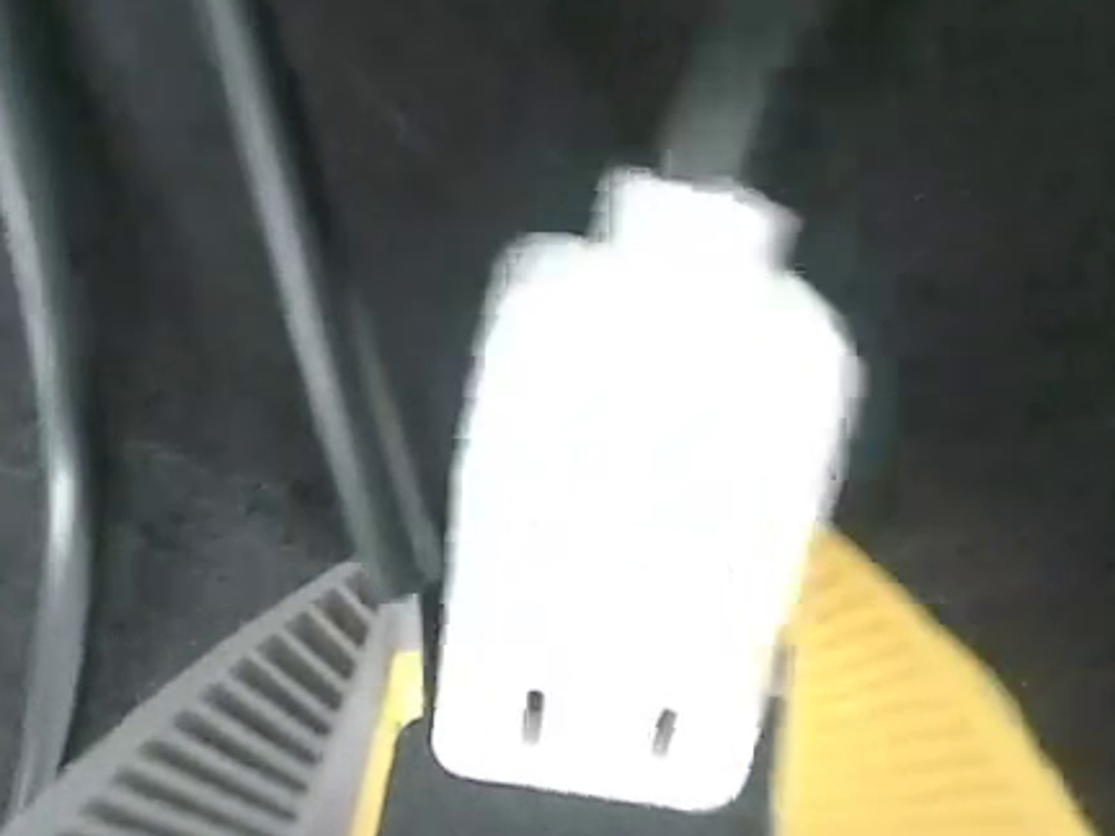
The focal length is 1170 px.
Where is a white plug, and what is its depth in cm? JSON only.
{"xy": [641, 478], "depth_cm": 9.1}
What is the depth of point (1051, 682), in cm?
12.5
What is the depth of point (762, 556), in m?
0.093
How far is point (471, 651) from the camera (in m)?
0.102
